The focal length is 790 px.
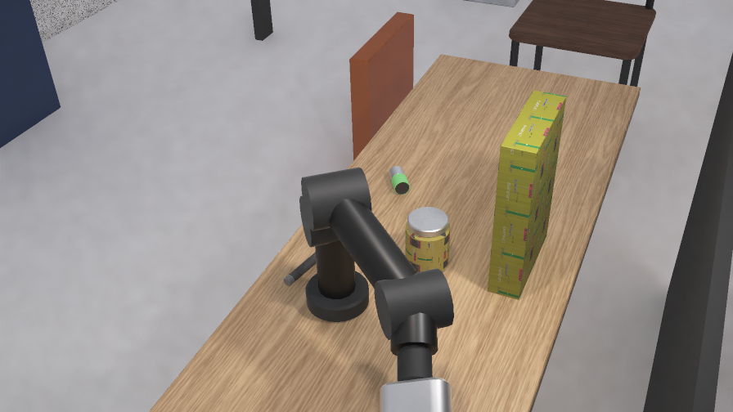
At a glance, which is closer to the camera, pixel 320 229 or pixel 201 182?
pixel 320 229

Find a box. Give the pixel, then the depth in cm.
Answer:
(524,192), 126.1 cm

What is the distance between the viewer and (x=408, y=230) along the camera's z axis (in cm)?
141.7

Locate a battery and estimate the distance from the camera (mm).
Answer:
(398, 180), 1644 mm

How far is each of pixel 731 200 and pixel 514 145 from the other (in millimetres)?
318

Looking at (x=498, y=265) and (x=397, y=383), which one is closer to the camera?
(x=397, y=383)

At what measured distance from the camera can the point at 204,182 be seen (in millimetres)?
2855

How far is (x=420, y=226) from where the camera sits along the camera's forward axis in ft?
4.584

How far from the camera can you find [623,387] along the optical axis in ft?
6.742

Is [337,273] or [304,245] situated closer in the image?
[337,273]

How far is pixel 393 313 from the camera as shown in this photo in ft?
3.545

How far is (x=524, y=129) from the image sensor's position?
1.267 metres

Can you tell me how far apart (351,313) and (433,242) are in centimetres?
19.3

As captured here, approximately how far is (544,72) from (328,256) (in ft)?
3.418

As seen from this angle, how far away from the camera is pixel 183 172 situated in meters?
2.910

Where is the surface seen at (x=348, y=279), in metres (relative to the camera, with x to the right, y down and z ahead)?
(-0.030, 0.125, 1.341)

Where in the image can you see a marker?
(300, 270)

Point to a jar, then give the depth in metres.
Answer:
[428, 239], 1.396 metres

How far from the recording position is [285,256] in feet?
4.941

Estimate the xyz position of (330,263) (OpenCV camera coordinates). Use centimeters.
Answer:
(-5.9, 9.5, 130.8)

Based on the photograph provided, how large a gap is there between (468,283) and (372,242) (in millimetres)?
344
